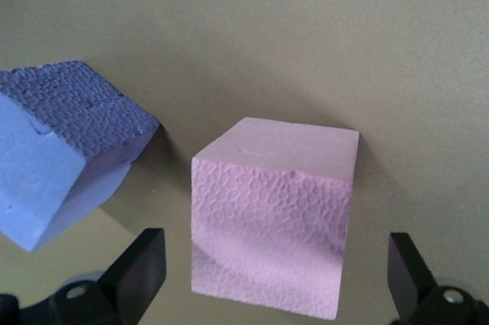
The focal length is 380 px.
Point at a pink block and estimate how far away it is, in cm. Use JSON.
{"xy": [272, 181], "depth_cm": 13.5}
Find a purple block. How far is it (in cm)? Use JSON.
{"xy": [66, 137], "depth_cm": 15.6}
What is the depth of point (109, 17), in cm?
20.0
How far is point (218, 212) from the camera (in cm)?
14.1
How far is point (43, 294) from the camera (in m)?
0.25
